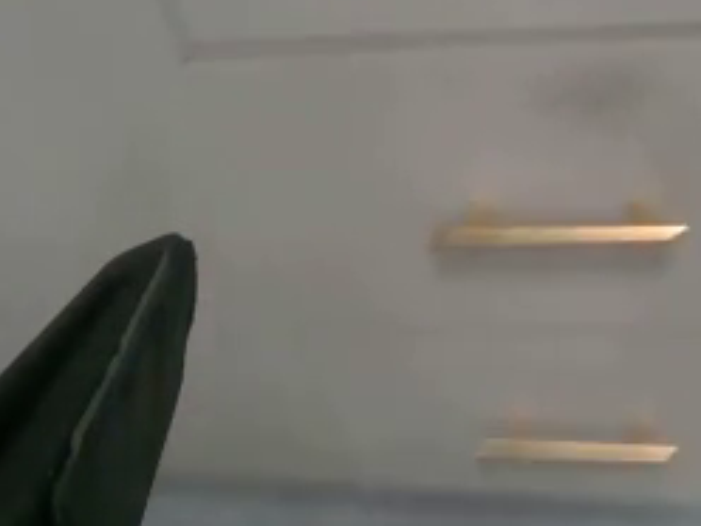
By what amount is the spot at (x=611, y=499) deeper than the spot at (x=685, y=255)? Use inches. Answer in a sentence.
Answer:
The difference in camera distance, the spot at (x=611, y=499) minus the spot at (x=685, y=255), is 9.5 inches.
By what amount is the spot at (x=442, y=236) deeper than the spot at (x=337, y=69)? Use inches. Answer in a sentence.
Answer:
The difference in camera distance, the spot at (x=442, y=236) minus the spot at (x=337, y=69), is 3.3 inches.
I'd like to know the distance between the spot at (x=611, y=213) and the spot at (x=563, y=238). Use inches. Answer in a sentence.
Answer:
The estimated distance from the spot at (x=563, y=238) to the spot at (x=611, y=213) is 1.3 inches.
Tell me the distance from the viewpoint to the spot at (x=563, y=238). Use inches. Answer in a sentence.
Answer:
Measured from the camera, the spot at (x=563, y=238) is 22.0 inches away.
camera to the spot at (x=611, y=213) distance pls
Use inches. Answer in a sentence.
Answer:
The z-distance from the camera to the spot at (x=611, y=213) is 21.5 inches.
